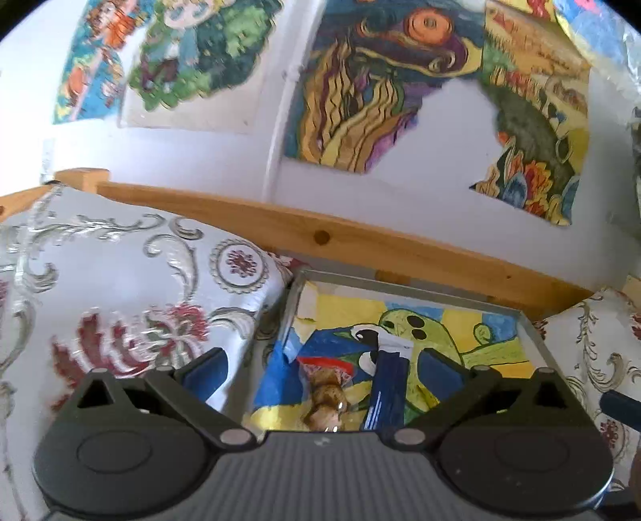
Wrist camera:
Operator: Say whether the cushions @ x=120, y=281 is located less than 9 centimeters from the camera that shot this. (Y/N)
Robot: N
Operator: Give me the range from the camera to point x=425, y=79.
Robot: 35.7 centimeters
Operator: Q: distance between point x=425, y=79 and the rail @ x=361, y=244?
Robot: 27.9 centimeters
